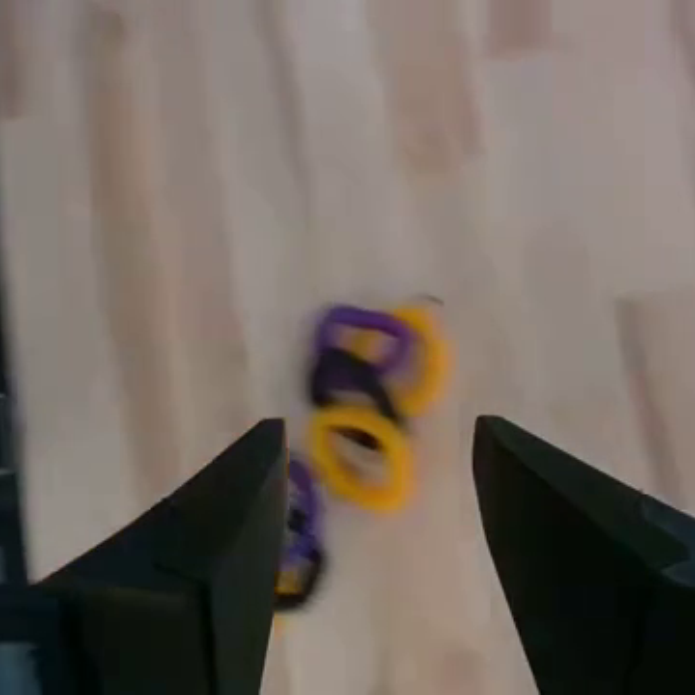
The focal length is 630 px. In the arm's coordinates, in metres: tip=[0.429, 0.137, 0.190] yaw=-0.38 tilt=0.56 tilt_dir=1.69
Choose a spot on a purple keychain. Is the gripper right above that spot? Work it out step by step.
Purple keychain: at (342, 317)
Where the gripper would land: (476, 432)
Error right in the image: about -0.060 m
Error up in the image: about 0.054 m
Image right, in the arm's axes = (cos(yaw), sin(yaw)) = (cos(-0.38), sin(-0.38)) = (0.929, -0.371)
Image up, in the arm's axes = (-sin(yaw), cos(yaw)) = (0.371, 0.929)
Move = error right * image right + error up * image up = -0.060 * (0.929, -0.371) + 0.054 * (0.371, 0.929) = (-0.036, 0.072) m
Goal = tip + move = (0.429, 0.137) + (-0.036, 0.072) = (0.393, 0.209) m
Distance to move = sqrt((-0.036)^2 + 0.072^2) = 0.080 m
Lined up (within 0.02 m)? 0.080 >= 0.02, so no
